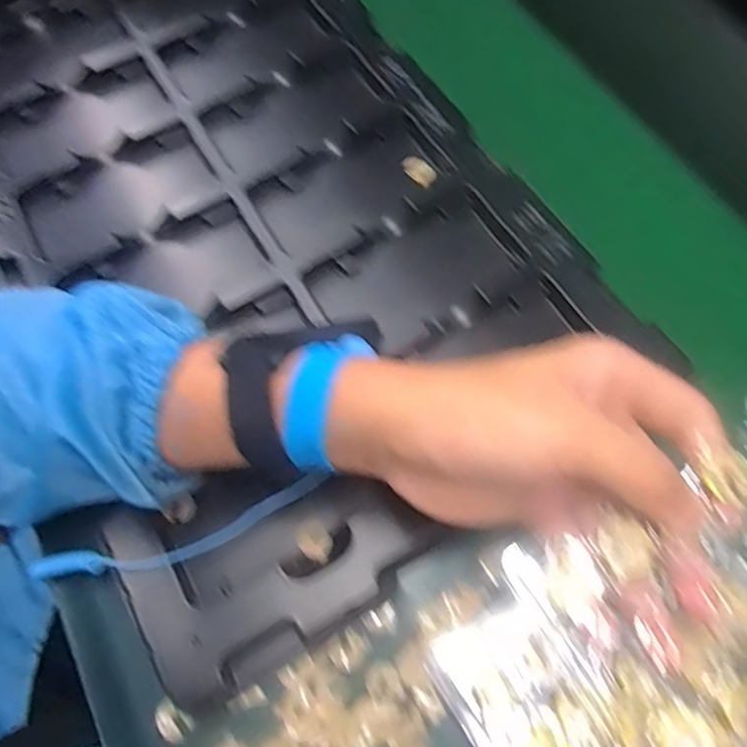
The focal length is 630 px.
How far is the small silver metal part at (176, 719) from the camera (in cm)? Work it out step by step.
Edges: (156, 707), (190, 735)
Actual size ≈ 2.2 cm
Size in the image = √((190 − 156)² + (735 − 707)²) = 44 px
Depth = focal length × actual size ÷ size in the image = 630 × 2.2 ÷ 44 = 31.5 cm
